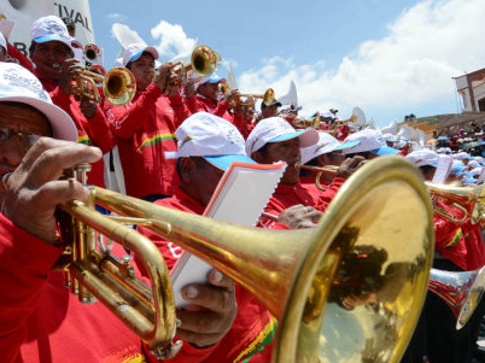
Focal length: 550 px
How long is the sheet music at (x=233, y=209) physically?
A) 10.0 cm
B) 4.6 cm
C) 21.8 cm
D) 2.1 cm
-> C) 21.8 cm
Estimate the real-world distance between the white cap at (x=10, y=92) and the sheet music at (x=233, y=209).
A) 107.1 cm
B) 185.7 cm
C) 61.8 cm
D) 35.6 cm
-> D) 35.6 cm
